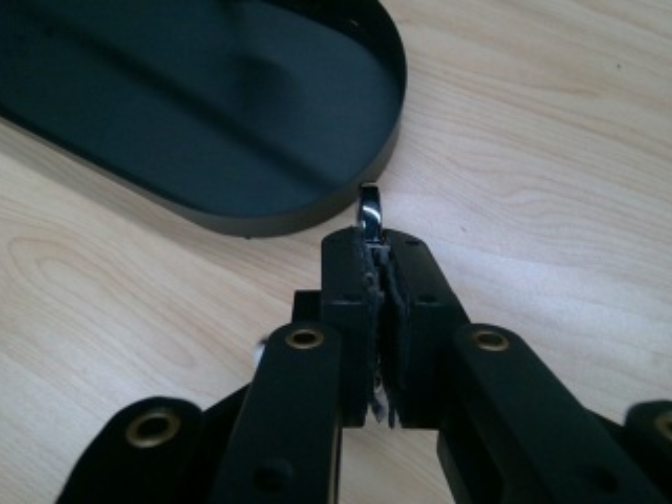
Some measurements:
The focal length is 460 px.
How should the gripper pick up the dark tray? Pinch its raised rim.
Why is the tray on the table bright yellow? The tray isn't yellow; it is black or very dark.
From where this photo was taken, how far away is the tray at <183, 108>? approximately 10.2 inches
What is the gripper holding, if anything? It is holding a small, shiny metal object with a rounded end between its closed jaws.
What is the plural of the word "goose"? Geese
